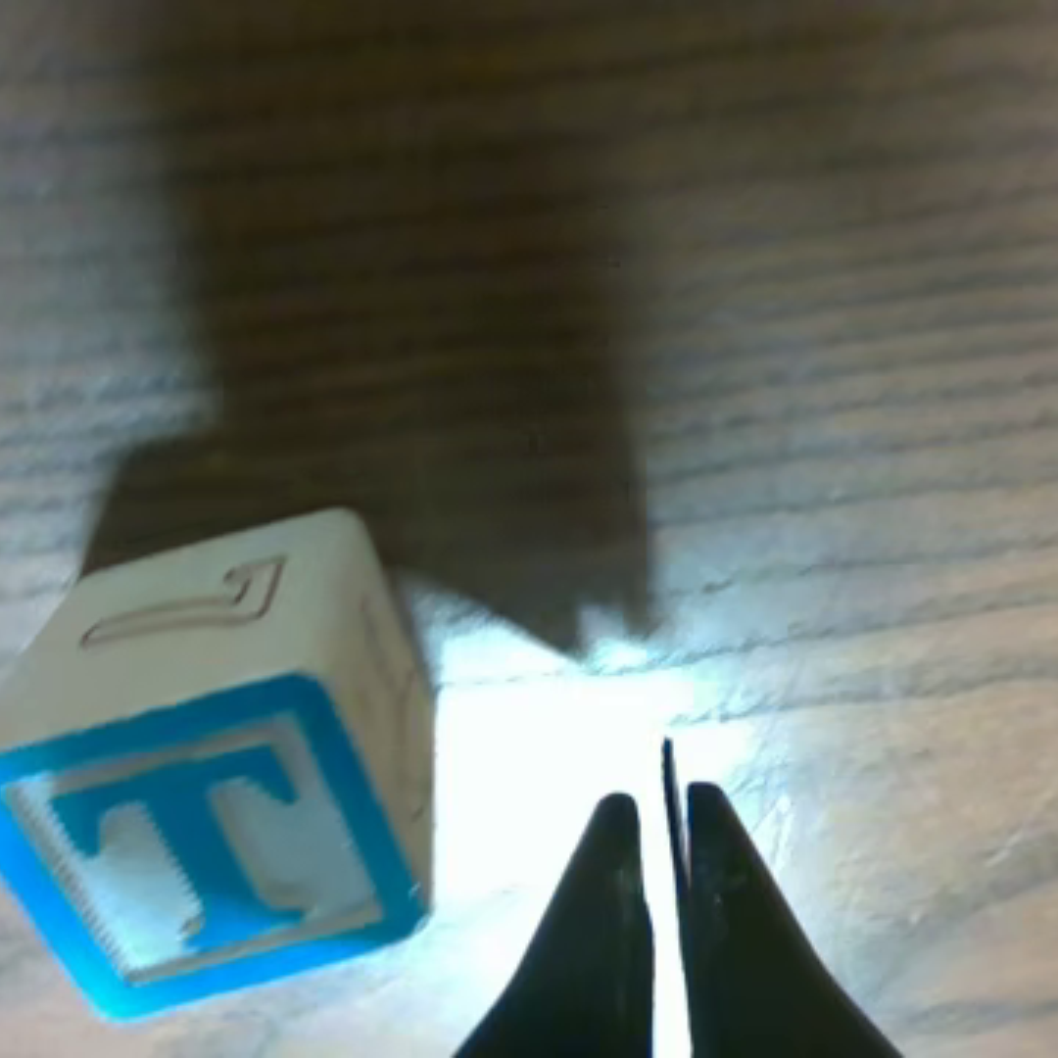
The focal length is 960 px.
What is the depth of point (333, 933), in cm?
8.2
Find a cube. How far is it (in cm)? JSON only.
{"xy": [186, 780], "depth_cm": 7.4}
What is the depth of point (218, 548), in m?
0.095
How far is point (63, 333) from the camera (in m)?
0.087
